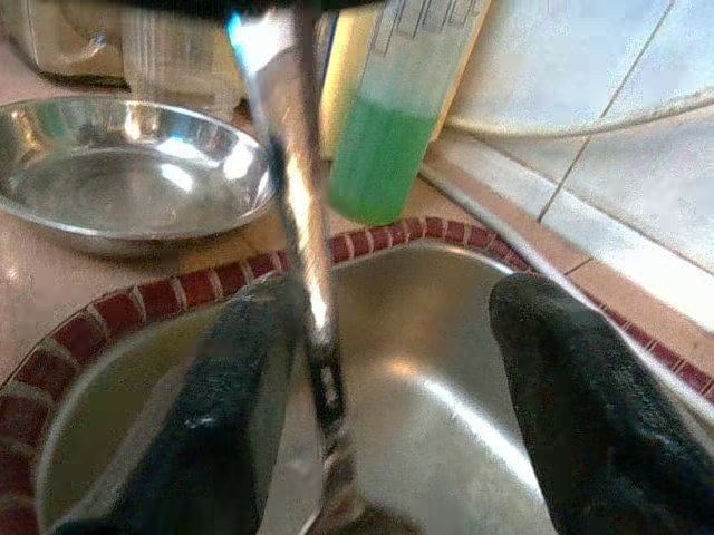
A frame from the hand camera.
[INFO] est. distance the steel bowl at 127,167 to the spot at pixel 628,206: 36.9 centimeters
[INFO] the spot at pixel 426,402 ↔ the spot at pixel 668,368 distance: 18.2 centimeters
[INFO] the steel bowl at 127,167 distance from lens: 28.3 centimeters
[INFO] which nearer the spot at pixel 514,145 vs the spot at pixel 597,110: the spot at pixel 597,110
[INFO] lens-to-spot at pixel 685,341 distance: 31.6 centimeters
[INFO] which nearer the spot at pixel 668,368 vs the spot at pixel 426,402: the spot at pixel 668,368
